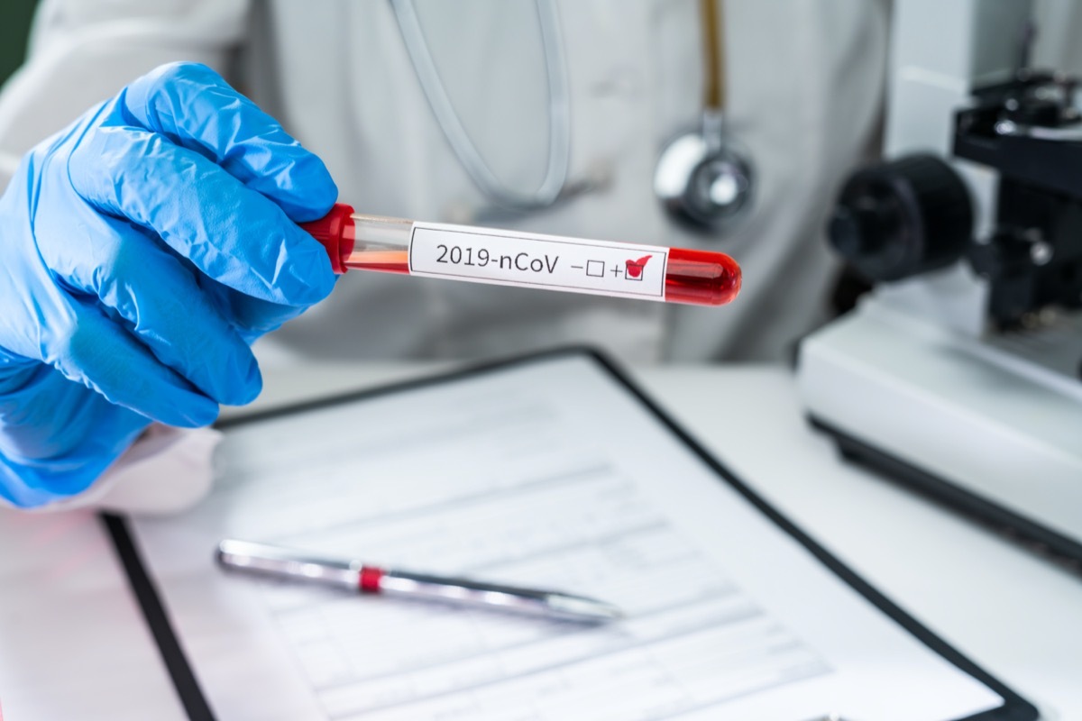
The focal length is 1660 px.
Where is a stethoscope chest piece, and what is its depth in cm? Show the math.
Location: (704, 178)
Edges: (703, 114), (712, 232)
Span in pixels = √((712 − 703)² + (232 − 114)²) = 118 px
Actual span ≈ 4.4 cm
Distance from the camera = focal length × actual span ÷ span in pixels = 1660 × 4.4 ÷ 118 = 61.9 cm
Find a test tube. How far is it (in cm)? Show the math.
Location: (525, 259)
Edges: (301, 226), (739, 281)
Span in pixels = √((739 − 301)² + (281 − 226)²) = 441 px
Actual span ≈ 10.6 cm
Distance from the camera = focal length × actual span ÷ span in pixels = 1660 × 10.6 ÷ 441 = 39.9 cm
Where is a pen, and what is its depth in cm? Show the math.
Location: (406, 580)
Edges: (217, 554), (620, 616)
Span in pixels = √((620 − 217)² + (616 − 554)²) = 408 px
Actual span ≈ 11.6 cm
Distance from the camera = focal length × actual span ÷ span in pixels = 1660 × 11.6 ÷ 408 = 47.2 cm
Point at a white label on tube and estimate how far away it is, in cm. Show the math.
Location: (536, 261)
Edges: (409, 247), (664, 275)
Span in pixels = √((664 − 409)² + (275 − 247)²) = 257 px
Actual span ≈ 6.1 cm
Distance from the camera = focal length × actual span ÷ span in pixels = 1660 × 6.1 ÷ 257 = 39.4 cm
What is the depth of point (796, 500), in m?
0.527
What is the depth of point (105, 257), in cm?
42.3
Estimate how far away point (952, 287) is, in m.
0.532
